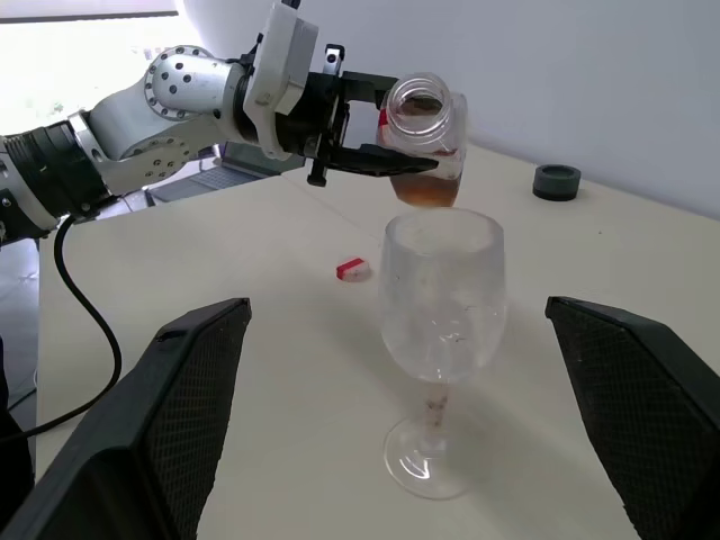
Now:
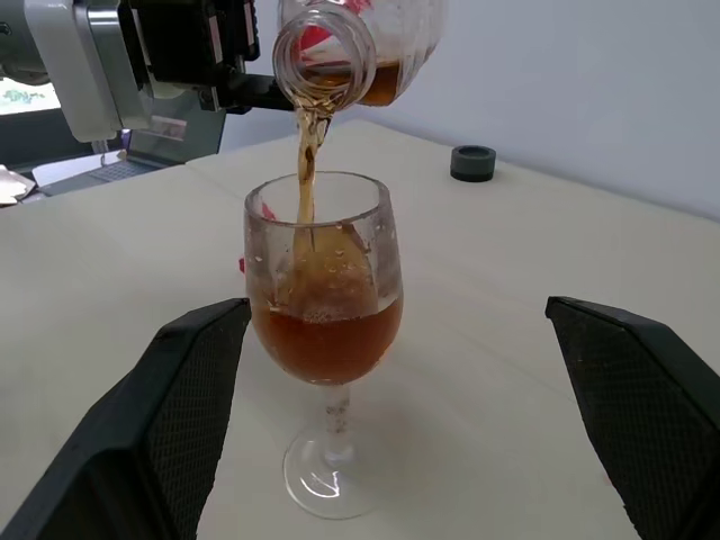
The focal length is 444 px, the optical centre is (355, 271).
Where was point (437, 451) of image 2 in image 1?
[518, 450]
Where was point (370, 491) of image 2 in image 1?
[458, 477]
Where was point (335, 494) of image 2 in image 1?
[425, 476]
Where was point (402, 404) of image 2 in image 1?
[486, 406]
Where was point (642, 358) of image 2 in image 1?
on the gripper
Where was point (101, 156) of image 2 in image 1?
[199, 162]
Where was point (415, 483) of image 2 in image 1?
[499, 475]
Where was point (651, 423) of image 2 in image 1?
on the gripper
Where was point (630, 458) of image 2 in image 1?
on the gripper
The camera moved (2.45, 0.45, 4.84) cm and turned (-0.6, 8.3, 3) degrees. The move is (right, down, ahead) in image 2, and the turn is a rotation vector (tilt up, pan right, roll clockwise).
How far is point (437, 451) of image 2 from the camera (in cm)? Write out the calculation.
Match in image 1: (518, 450)
Lens distortion: small
Corrected for the turn = (518, 450) rotated by (0.6, -8.3, -3) degrees = (456, 431)
Parallax in y = 431 - 451 = -20 px
Pixels from centre = 431 - 271 = 160 px
Depth = (focal length · move down - pixels from centre · move ahead) / parallax = (444 · 0.45 - 160 · 4.84) / (-20) = (199.8 - 774.4) / (-20) = -574.6 / (-20) = 28.7 cm
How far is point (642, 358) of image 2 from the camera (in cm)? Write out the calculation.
Match in image 1: it moves with the camera, so can't triangulate
Depth ≈ 7.0 cm
